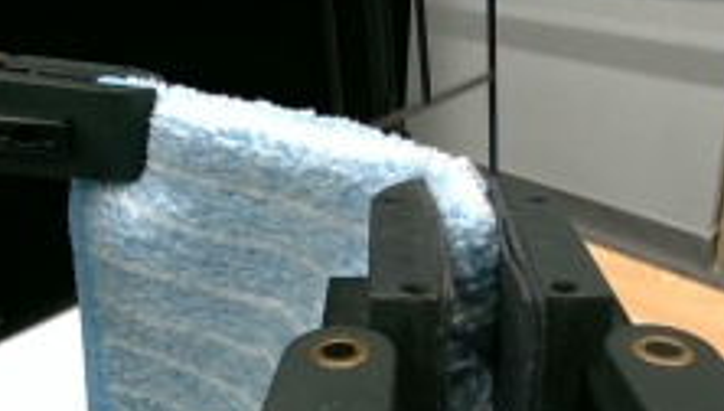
Check whether the point at (640, 213) lies at a greater depth than the point at (194, 125). Answer: yes
Check whether the point at (151, 373) lies at a greater depth than the point at (516, 73). Answer: no
What's the range from the camera to the point at (513, 148)? Answer: 1.79 m
What is the Euclidean distance between the point at (516, 73) and the point at (614, 138)? Answer: 0.29 m
How far is it from the point at (151, 373) over to the point at (194, 125)? Answer: 0.06 m
What is the depth value of the point at (275, 63)? Answer: 1.63 m
